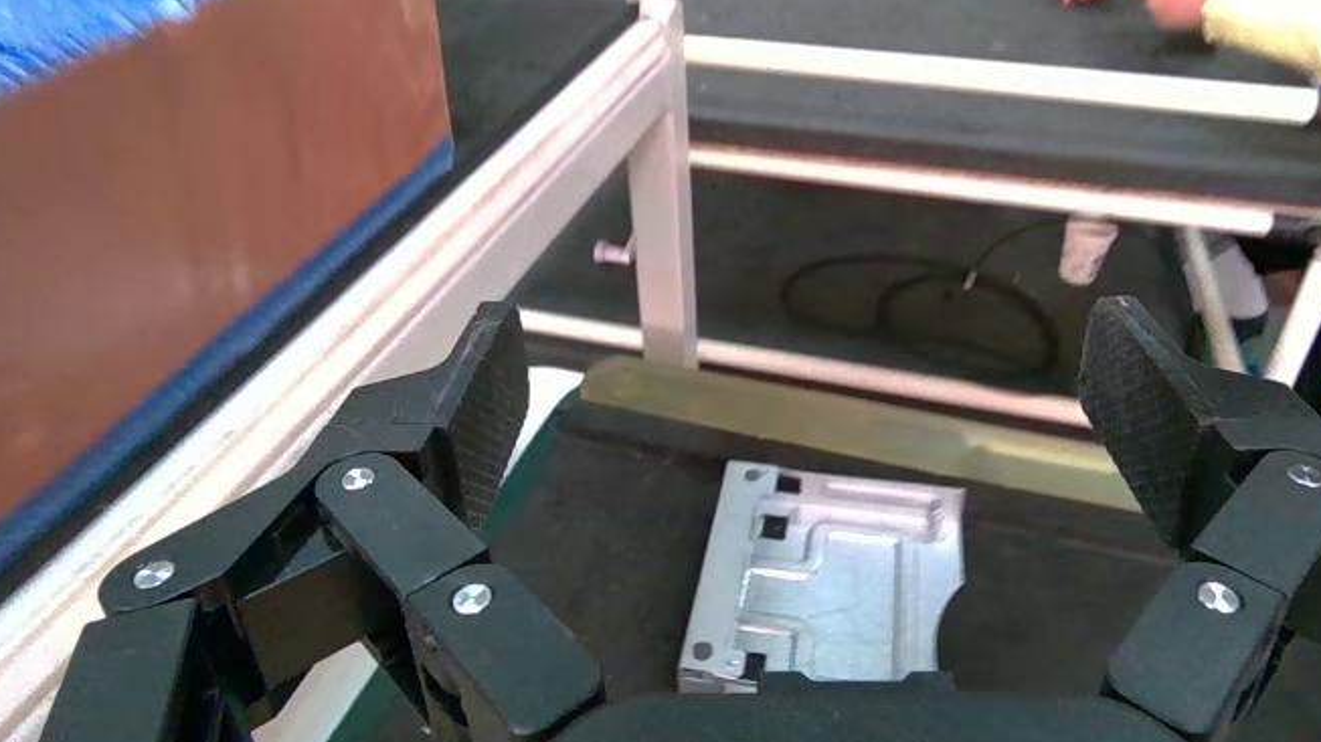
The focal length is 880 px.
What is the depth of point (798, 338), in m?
1.224
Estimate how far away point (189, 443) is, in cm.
20.3
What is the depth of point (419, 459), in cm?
11.2
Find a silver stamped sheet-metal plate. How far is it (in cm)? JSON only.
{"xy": [830, 579], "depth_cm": 40.1}
